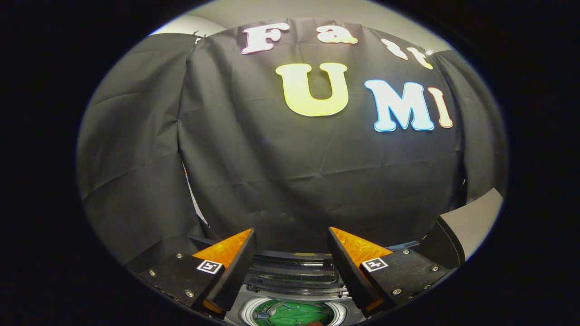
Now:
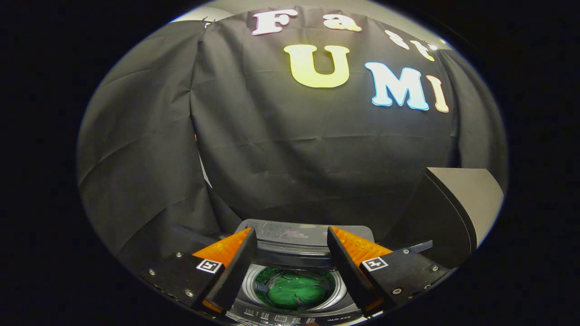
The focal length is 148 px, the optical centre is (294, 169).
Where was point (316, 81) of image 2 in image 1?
[312, 108]
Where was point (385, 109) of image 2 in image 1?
[388, 135]
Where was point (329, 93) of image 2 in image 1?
[327, 121]
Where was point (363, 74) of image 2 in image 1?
[363, 95]
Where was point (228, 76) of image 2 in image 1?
[217, 106]
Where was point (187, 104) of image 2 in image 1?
[175, 137]
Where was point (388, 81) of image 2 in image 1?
[390, 101]
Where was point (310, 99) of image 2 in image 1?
[306, 130]
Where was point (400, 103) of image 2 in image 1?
[405, 126]
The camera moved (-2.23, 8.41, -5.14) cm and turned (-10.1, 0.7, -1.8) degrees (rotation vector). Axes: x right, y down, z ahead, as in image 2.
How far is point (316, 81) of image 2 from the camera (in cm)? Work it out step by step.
Match in image 1: (312, 108)
Lens distortion: too large to triangulate
Estimated depth ≈ 57.7 cm
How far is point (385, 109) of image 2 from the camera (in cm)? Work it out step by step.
Match in image 1: (388, 135)
Lens distortion: too large to triangulate
Estimated depth ≈ 59.6 cm
